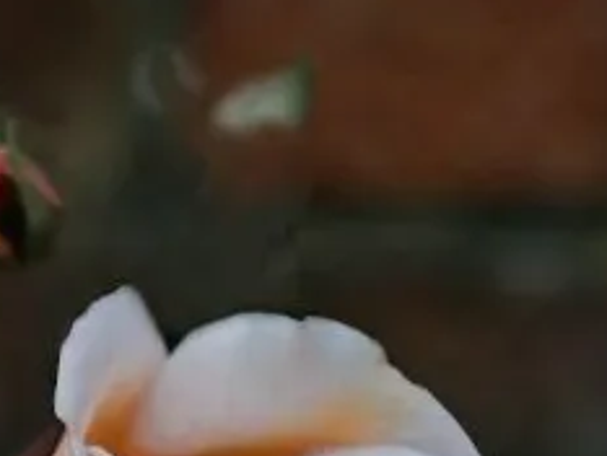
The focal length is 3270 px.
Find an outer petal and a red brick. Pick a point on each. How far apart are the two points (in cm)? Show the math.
Outer petal: pixel (289, 402), depth ≈ 51.1 cm
Red brick: pixel (434, 29), depth ≈ 66.3 cm
Offset in the image plane ≈ 8.6 cm
Depth offset = 66.3 - 51.1 = 15.2 cm
Distance = √(offset in the image plane² + depth offset²) = √(8.6² + 15.2²) = 17.5 cm
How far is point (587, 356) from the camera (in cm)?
67.0
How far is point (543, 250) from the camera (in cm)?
67.1
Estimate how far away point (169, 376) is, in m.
0.51
